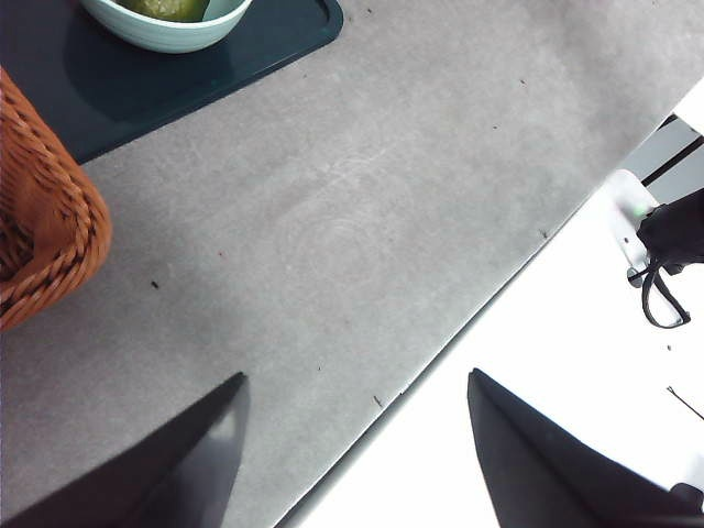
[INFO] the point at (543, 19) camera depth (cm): 54.0
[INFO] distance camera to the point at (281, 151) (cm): 36.1
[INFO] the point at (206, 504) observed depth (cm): 9.6
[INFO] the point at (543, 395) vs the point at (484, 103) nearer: point at (543, 395)
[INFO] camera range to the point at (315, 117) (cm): 38.3
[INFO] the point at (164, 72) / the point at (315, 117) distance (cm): 10.8
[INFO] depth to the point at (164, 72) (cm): 33.9
